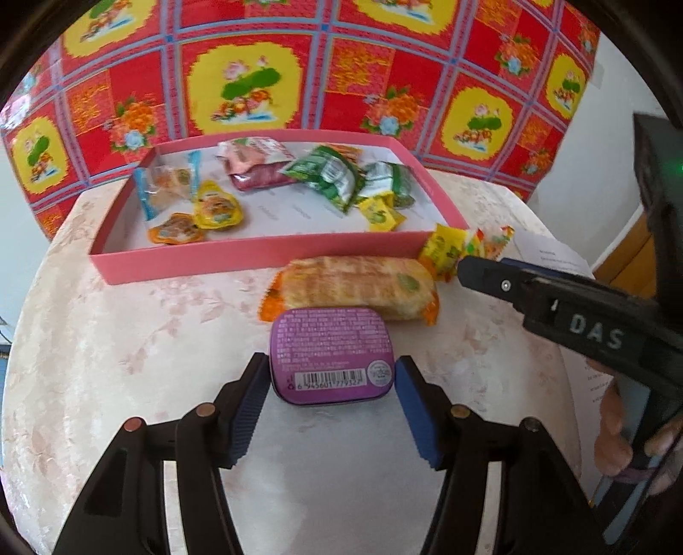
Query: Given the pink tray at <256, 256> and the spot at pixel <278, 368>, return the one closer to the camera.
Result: the spot at pixel <278, 368>
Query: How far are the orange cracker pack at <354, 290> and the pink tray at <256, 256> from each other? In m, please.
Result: 0.064 metres
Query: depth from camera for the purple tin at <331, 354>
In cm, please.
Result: 11.4 centimetres
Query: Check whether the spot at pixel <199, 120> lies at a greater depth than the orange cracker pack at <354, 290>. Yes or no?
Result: yes
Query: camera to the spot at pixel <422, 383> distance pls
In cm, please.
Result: 9.2 centimetres
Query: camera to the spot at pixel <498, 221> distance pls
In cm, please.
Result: 25.5 centimetres
